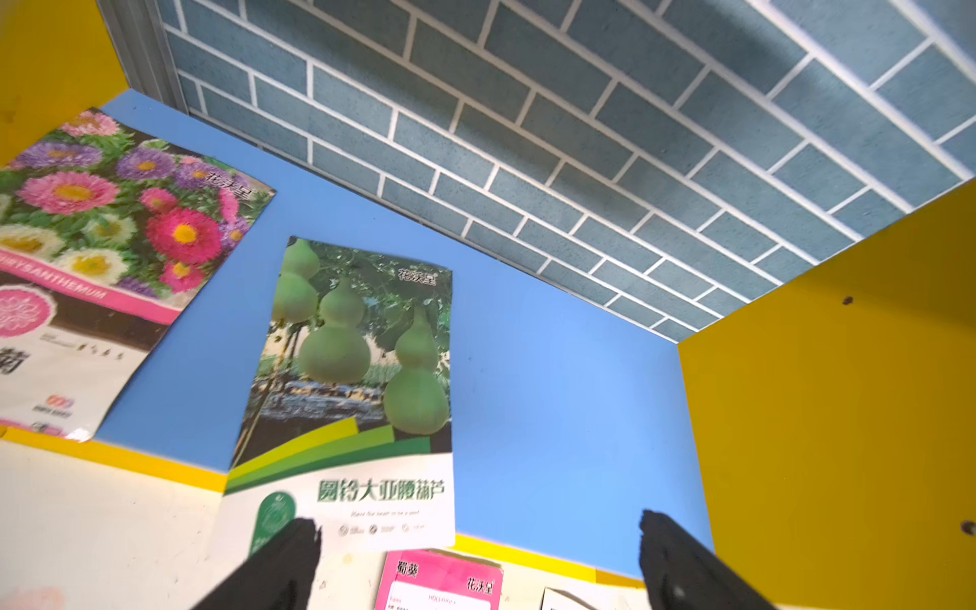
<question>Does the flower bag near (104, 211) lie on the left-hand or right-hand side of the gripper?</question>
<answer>Left</answer>
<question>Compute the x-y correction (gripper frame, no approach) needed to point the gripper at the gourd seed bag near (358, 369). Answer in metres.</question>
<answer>0.072 metres to the left, 0.027 metres down</answer>
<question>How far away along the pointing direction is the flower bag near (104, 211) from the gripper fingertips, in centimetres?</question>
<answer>About 13.9 centimetres</answer>
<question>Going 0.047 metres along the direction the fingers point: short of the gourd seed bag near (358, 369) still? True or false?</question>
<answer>True</answer>
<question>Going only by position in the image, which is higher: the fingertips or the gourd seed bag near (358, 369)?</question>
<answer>The gourd seed bag near (358, 369)</answer>
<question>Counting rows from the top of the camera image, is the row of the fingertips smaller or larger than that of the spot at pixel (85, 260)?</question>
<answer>Larger</answer>
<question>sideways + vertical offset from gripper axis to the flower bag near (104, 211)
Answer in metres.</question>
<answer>0.211 metres to the left, 0.056 metres up</answer>
